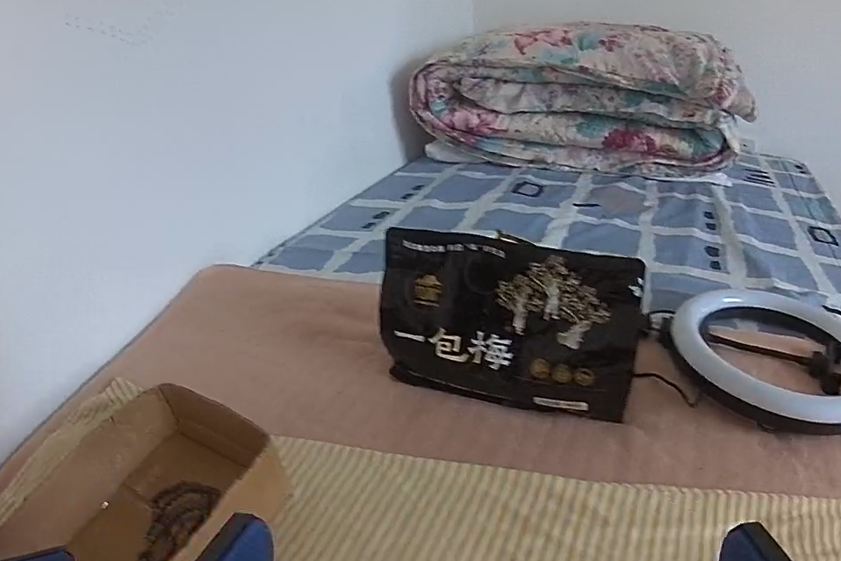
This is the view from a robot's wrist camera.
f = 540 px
Operator: how big is the black snack bag at (489,319) lengthwise
Robot: roughly 23.7 centimetres
Operator: I'd like the distance from the camera to the box at (89,505).
Robot: roughly 37.5 centimetres
Operator: Could you tell me whether the black snack bag at (489,319) would fit into a gap 30 centimetres wide? Return a boolean.
Robot: true
